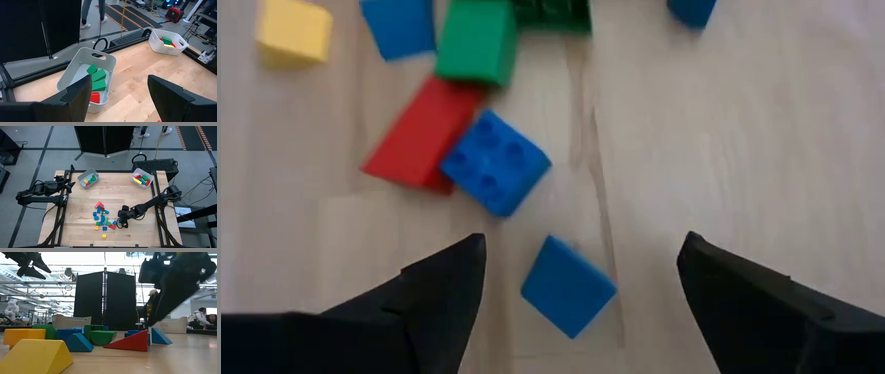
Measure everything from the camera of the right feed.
Horizontal and vertical move so the jaws point at the studded blue block at pixel x=493, y=162? Round it.
Left 4 cm, up 2 cm
Does the red bar at pixel x=421, y=135 lie on the left-hand or right-hand side of the gripper?
Left
In image space from the wrist cam, does the gripper go up or down toward the small blue block at pixel x=569, y=286?
Down
How far in the gripper's pointing direction does the studded blue block at pixel x=493, y=162 lie beyond the fingertips? Round it.
Roughly 4 cm
